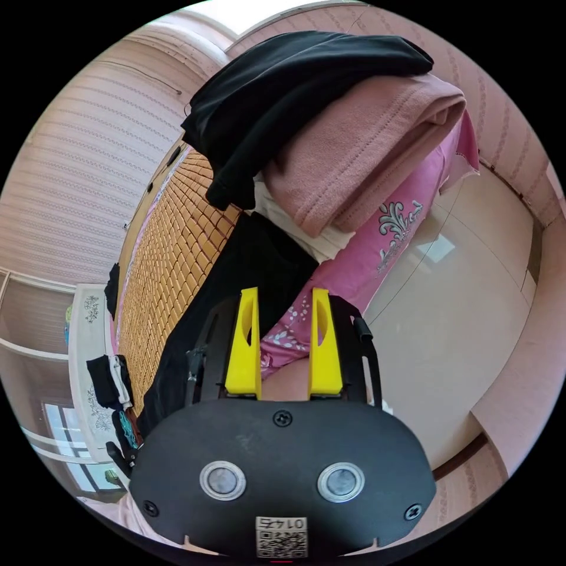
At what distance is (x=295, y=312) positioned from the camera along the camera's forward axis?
0.655 feet

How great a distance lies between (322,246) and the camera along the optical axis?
160mm

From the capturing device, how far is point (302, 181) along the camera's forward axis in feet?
0.35

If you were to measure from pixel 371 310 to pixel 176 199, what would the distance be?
89.0 cm

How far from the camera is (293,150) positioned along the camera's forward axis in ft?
0.33

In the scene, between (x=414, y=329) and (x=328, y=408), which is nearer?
(x=328, y=408)

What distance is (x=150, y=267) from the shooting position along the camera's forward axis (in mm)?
508

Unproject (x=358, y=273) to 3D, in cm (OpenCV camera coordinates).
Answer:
(8.9, -2.0, 18.8)

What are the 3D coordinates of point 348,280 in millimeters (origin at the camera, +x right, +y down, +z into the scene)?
(77, -11, 190)

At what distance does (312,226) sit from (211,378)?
11.4 centimetres

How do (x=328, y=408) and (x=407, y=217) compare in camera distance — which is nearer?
(x=328, y=408)

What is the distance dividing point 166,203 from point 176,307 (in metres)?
0.52

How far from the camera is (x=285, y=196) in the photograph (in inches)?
4.58

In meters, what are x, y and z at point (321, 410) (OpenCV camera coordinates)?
(0.012, 0.040, 0.045)

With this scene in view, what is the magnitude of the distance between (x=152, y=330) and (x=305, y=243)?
0.55m

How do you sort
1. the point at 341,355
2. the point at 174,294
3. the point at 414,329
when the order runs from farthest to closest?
the point at 414,329 → the point at 174,294 → the point at 341,355

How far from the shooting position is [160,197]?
2.167 ft

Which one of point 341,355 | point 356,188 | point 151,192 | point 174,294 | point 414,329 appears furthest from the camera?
point 151,192

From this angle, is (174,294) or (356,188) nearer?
(356,188)

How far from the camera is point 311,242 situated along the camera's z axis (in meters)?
0.16

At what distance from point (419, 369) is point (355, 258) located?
687 mm

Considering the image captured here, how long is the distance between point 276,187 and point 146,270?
70.5 centimetres

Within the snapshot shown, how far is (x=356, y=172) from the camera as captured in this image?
3.55 inches
